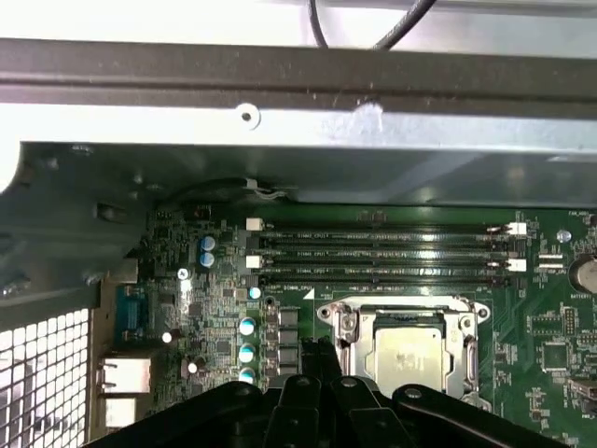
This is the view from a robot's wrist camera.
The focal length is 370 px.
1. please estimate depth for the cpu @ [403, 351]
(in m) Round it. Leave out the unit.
0.21
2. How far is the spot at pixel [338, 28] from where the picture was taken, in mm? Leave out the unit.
253
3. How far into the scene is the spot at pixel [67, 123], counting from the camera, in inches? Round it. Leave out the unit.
3
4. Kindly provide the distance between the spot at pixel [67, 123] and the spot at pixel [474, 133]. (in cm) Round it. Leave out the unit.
8
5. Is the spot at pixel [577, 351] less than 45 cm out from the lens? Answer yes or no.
yes
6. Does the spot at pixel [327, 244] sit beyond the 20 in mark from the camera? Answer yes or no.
no
